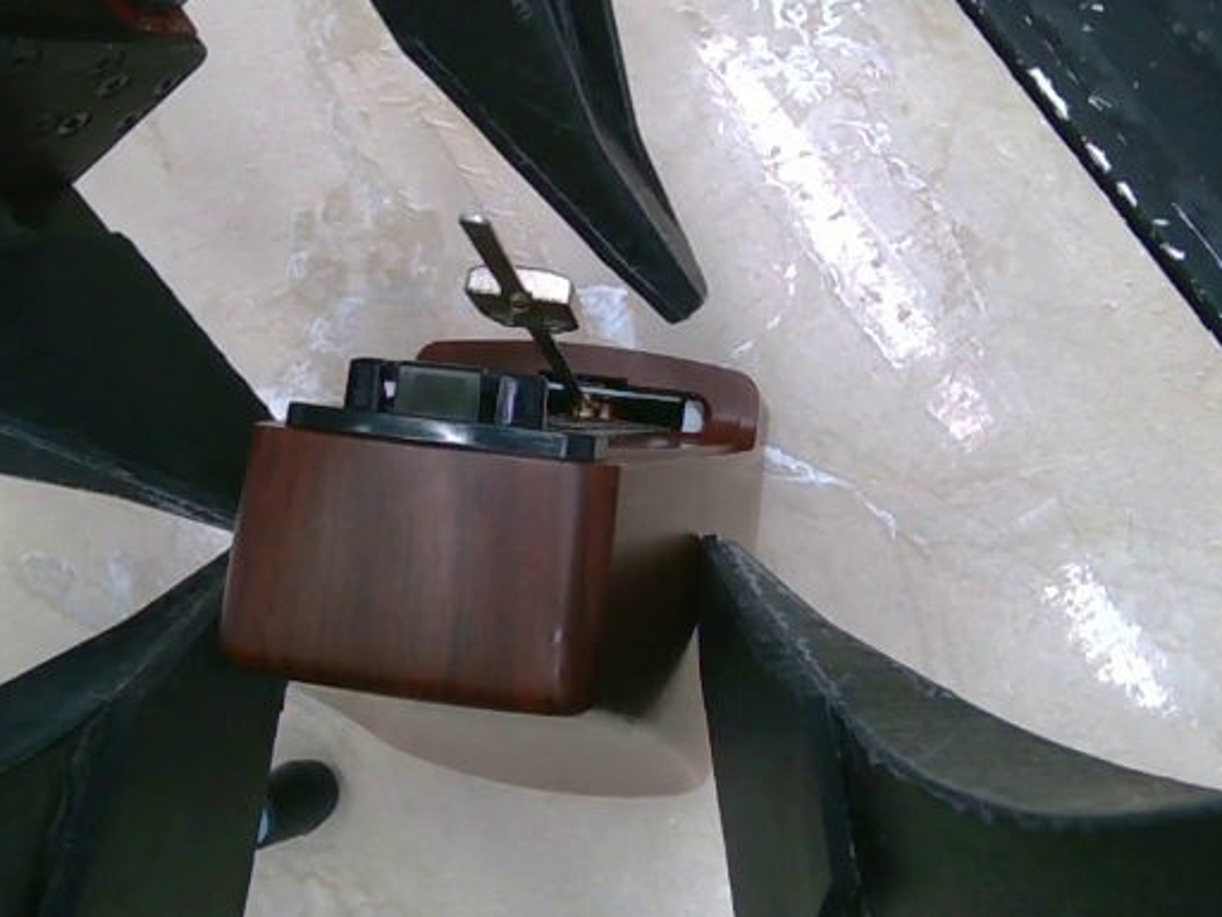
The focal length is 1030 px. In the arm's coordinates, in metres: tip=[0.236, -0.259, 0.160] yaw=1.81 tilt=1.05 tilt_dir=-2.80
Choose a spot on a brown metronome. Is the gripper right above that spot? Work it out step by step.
Brown metronome: at (478, 512)
Spot straight below the gripper: (492, 571)
Offset right in the image ≈ 0.010 m
Offset up in the image ≈ 0.004 m
Image right, in the arm's axes = (cos(yaw), sin(yaw)) = (cos(1.81), sin(1.81)) = (-0.237, 0.972)
Image up, in the arm's axes = (-sin(yaw), cos(yaw)) = (-0.972, -0.237)
Move = offset right × image right + offset up × image up = 0.010 × (-0.237, 0.972) + 0.004 × (-0.972, -0.237) = (-0.006, 0.009) m
New position = tip + move = (0.236, -0.259) + (-0.006, 0.009) = (0.230, -0.250) m
Distance to move = √((-0.006)² + 0.009²) = 0.011 m
Lined up (within 0.02 m)? 0.011 < 0.02, so yes
